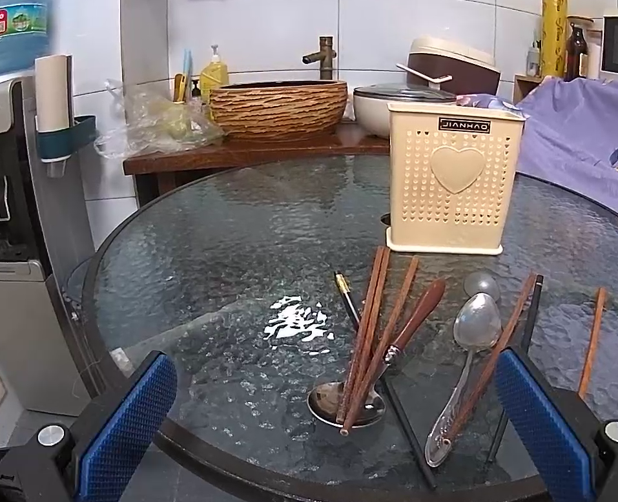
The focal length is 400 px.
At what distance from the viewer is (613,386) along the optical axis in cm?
22.1

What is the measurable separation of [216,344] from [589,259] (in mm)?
428

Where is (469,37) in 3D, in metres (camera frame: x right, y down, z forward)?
(0.578, -0.784, 1.215)

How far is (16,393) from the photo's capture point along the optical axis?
3.138ft

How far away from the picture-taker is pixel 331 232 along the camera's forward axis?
1.605ft

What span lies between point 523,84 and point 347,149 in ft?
2.885

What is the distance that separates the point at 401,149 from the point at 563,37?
120.7 cm

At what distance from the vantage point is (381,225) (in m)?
0.503

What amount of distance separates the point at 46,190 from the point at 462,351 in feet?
3.034

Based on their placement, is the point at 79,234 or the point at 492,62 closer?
the point at 79,234

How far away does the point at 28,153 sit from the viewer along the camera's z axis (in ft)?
2.280

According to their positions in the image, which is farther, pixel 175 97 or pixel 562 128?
pixel 175 97

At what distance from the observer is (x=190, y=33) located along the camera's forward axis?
1.175 m

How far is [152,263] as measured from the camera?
426 mm

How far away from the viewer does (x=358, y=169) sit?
2.473 feet

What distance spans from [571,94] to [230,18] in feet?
3.732

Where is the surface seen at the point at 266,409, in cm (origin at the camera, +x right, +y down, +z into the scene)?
(-2.9, 10.3, 24.3)

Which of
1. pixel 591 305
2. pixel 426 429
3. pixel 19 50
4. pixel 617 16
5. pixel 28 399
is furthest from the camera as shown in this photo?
pixel 28 399

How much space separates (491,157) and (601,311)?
19.0cm

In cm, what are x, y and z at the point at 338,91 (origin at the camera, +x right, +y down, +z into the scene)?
(7.4, -41.6, 97.6)

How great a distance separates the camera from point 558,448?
66mm

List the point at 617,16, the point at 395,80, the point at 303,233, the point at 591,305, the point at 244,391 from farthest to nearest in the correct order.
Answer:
the point at 395,80 → the point at 617,16 → the point at 303,233 → the point at 591,305 → the point at 244,391

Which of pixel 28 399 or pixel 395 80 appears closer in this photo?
pixel 28 399
